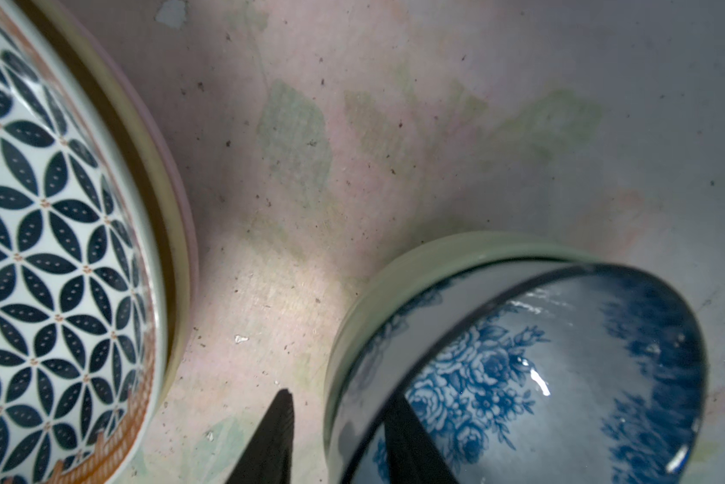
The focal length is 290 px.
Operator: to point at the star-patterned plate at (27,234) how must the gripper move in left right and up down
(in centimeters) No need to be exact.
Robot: Left 11 centimetres / up 4 centimetres.
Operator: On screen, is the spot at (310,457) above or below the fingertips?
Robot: Below.
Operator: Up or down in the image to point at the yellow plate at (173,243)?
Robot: Up.
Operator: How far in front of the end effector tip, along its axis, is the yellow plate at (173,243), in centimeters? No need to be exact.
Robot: 2 centimetres.
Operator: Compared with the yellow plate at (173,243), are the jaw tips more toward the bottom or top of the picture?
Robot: Bottom.
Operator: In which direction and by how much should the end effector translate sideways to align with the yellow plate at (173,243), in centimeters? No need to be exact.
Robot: Left 5 centimetres.
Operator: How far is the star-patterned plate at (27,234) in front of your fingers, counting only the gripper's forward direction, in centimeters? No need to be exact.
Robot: 4 centimetres.
